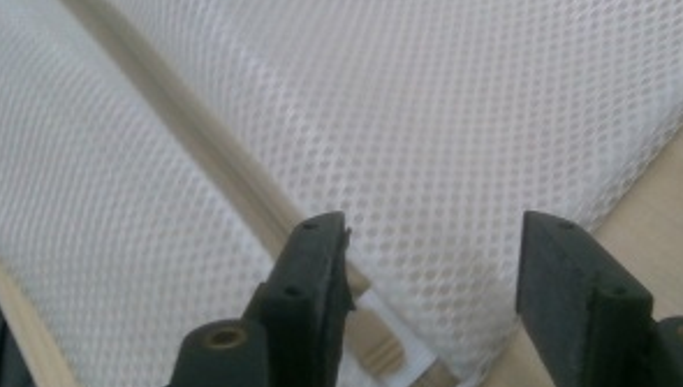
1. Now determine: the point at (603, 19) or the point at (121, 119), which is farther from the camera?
point at (121, 119)
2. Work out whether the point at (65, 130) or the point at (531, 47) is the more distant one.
point at (65, 130)
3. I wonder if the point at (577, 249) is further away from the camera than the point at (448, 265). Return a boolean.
False
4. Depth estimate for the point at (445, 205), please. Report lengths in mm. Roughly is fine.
148
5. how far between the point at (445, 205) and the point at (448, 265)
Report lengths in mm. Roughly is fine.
19
